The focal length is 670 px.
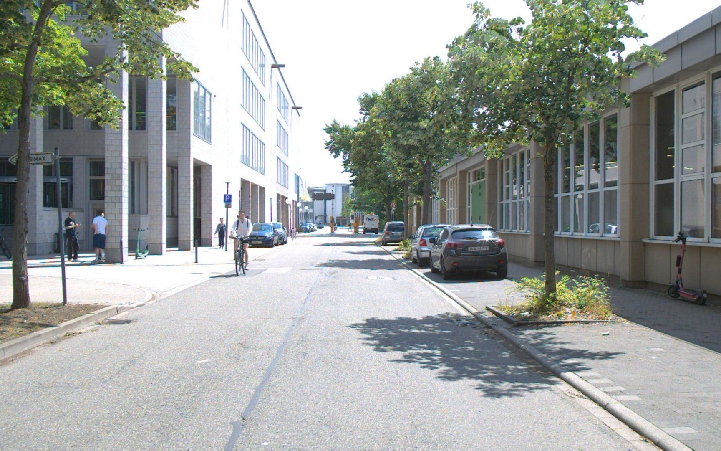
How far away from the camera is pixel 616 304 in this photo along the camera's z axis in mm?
12071

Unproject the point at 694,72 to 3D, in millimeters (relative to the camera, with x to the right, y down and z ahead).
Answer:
(6494, -2834, 13094)

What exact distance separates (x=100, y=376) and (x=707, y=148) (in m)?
11.2

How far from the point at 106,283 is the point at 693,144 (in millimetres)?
13656

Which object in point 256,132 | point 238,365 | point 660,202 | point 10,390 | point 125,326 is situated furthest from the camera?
point 256,132

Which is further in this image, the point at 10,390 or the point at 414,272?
the point at 414,272

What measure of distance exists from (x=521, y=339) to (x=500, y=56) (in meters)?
4.03

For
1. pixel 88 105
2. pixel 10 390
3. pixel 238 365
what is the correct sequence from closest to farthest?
pixel 10 390
pixel 238 365
pixel 88 105

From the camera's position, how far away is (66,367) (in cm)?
750

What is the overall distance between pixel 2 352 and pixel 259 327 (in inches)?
134

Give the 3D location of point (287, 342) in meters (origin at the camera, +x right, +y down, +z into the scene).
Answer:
(-0.95, 1.44, 8.76)

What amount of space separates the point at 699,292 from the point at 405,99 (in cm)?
1802

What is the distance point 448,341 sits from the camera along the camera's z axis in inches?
357

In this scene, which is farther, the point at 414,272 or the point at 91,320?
the point at 414,272

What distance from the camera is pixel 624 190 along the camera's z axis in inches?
606

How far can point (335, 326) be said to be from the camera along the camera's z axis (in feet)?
33.3

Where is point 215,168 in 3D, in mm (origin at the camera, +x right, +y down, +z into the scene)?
(-9065, -3439, 42254)

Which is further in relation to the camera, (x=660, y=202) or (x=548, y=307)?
(x=660, y=202)

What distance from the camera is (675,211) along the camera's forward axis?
13.8 m

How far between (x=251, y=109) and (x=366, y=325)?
51.1 metres

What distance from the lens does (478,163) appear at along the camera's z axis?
32.8m

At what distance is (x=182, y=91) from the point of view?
35443 millimetres

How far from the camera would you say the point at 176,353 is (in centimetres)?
808
